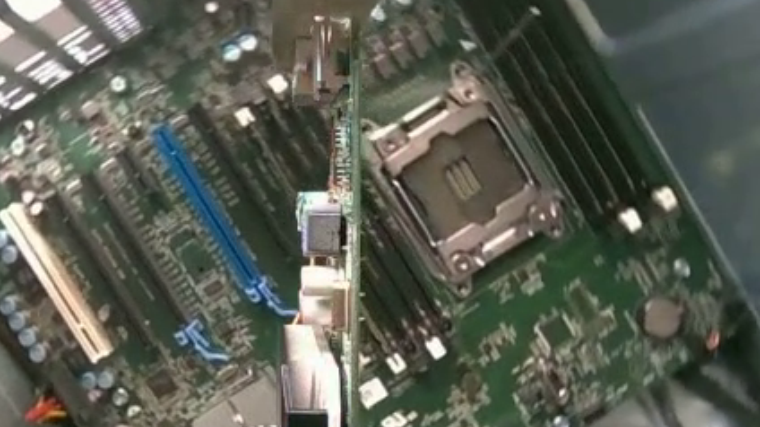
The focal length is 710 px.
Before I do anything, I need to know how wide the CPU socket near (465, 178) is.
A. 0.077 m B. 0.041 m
A
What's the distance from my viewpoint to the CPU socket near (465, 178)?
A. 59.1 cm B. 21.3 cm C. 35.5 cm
C
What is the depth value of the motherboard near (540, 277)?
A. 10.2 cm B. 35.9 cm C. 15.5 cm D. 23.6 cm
B
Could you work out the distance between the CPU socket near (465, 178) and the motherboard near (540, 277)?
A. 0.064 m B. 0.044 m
A
